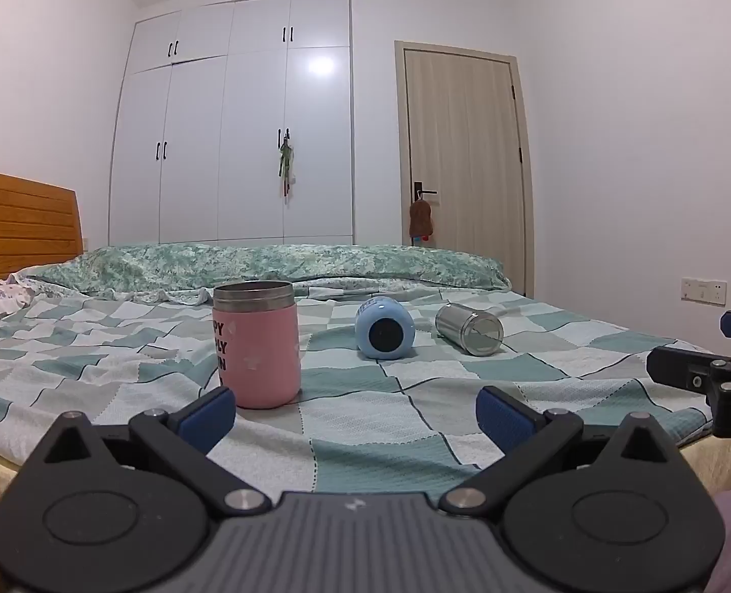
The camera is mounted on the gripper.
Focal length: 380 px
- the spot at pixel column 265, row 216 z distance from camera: 230 cm
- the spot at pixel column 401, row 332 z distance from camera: 51 cm
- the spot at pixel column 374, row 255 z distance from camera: 121 cm
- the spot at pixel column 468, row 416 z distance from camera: 31 cm
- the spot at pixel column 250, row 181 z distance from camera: 227 cm
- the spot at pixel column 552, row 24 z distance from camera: 182 cm
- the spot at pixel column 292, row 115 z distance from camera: 225 cm
